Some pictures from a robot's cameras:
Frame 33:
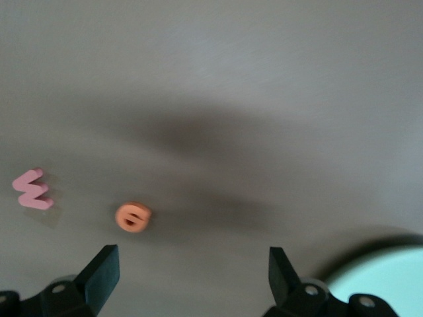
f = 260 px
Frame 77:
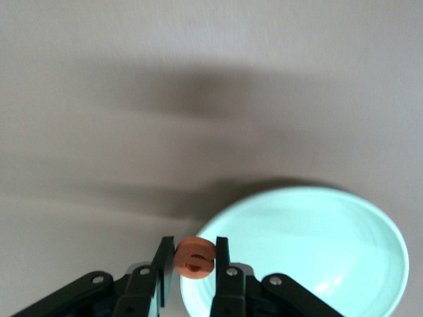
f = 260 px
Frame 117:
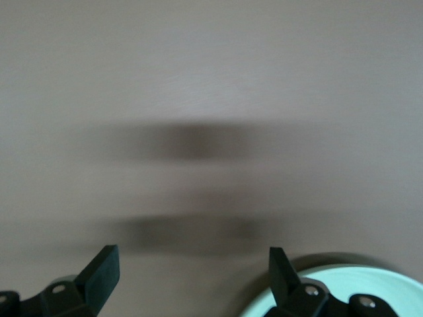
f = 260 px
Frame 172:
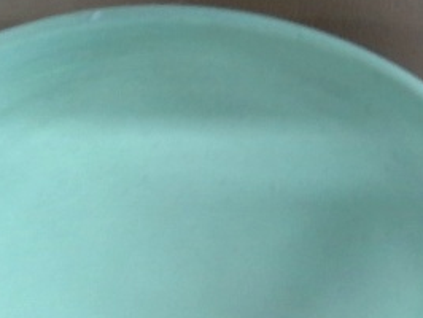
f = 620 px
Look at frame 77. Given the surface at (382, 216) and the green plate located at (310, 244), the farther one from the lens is the green plate located at (310, 244).
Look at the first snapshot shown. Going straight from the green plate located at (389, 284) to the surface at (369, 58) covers 20 centimetres.
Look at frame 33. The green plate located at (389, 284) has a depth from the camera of 23 centimetres.
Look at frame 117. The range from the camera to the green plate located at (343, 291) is 22 centimetres.
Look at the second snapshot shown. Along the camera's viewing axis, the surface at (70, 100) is 20 centimetres out.
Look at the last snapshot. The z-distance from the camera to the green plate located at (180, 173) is 16 centimetres.
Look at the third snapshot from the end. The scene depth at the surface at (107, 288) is 11 centimetres.
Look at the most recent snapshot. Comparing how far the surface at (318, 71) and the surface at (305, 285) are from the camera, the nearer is the surface at (318, 71).
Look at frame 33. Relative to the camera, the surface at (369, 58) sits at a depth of 19 centimetres.
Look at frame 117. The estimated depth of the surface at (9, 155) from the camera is 20 centimetres.
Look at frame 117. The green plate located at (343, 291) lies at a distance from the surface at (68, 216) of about 24 centimetres.
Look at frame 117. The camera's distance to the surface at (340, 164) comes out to 20 centimetres.
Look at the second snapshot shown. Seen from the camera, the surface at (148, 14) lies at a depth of 17 centimetres.
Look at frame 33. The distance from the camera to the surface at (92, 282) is 12 centimetres.
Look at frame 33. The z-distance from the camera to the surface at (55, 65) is 20 centimetres.
